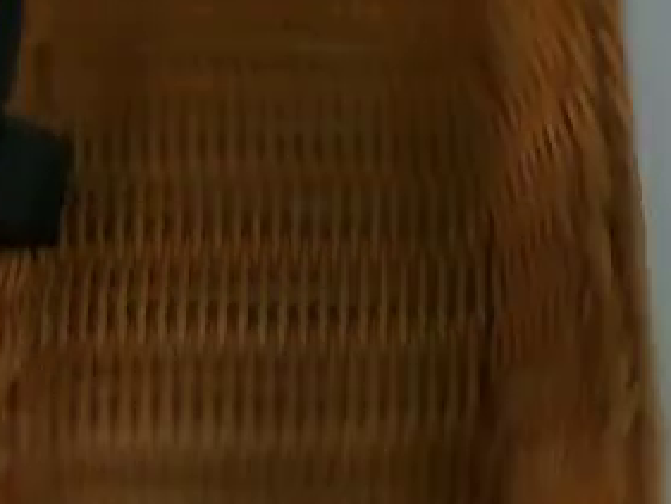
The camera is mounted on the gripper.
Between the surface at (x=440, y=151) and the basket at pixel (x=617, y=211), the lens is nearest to the basket at pixel (x=617, y=211).
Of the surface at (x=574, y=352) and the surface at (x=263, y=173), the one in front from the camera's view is the surface at (x=574, y=352).
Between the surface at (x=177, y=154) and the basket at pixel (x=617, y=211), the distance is 14 centimetres.
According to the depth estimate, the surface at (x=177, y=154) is 43 centimetres from the camera.
